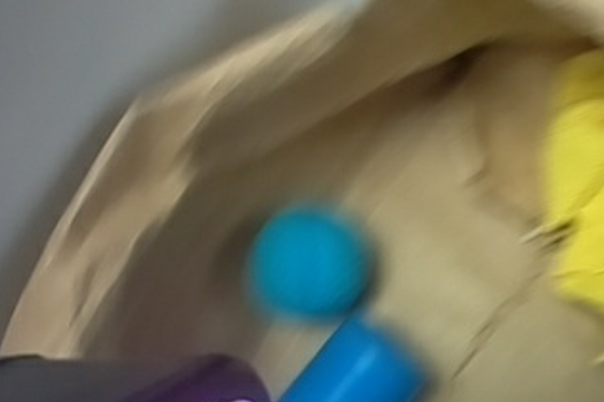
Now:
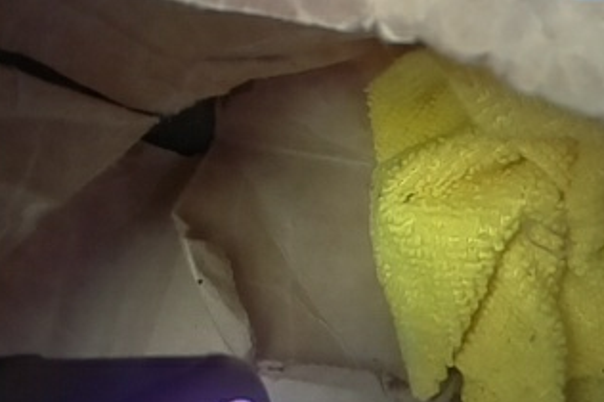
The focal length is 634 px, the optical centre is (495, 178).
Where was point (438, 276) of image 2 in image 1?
[584, 162]
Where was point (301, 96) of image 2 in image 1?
[529, 57]
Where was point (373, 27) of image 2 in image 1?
out of view
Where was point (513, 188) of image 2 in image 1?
out of view
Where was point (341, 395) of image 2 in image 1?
[505, 220]
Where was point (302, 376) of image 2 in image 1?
[487, 204]
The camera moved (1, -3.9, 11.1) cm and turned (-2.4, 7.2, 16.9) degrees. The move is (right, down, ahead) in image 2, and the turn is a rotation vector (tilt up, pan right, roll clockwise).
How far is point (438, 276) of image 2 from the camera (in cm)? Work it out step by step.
Same point in image 1: (584, 162)
Lens distortion: small
With the camera's turn undone = (584, 162) rotated by (2.4, -7.2, -16.9) degrees = (493, 123)
Shift in y = 123 - 276 = -153 px
Pixels from centre = 123 - 178 = -55 px
Depth = (focal length × move down - pixels from centre × move ahead) / shift = (634 × (-3.9) - (-55) × 11.1) / (-153) = (-2472.6 - (-610.5)) / (-153) = -1862.1 / (-153) = 12.2 cm
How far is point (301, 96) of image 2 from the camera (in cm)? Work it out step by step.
Same point in image 1: (529, 57)
Lens distortion: small
With the camera's turn undone = (529, 57) rotated by (2.4, -7.2, -16.9) degrees = (409, 36)
Shift in x = 409 - 301 = 108 px
Pixels from centre = 409 - 495 = -86 px
Depth = (focal length × move right - pixels from centre × move ahead) / shift = (634 × 1 - (-86) × 11.1) / 108 = (634 - (-954.6)) / 108 = 1588.6 / 108 = 14.7 cm
